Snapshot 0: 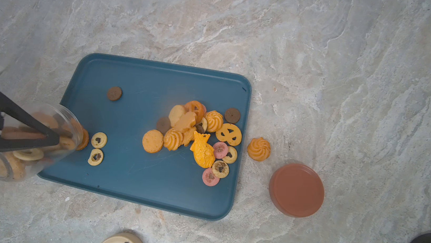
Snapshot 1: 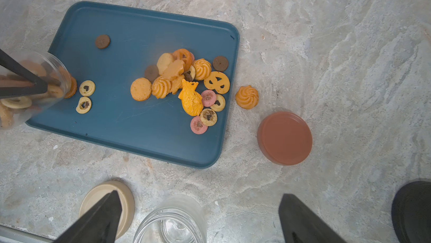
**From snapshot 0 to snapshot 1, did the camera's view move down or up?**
down

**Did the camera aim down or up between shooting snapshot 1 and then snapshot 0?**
up

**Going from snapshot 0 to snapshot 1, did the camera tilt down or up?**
down

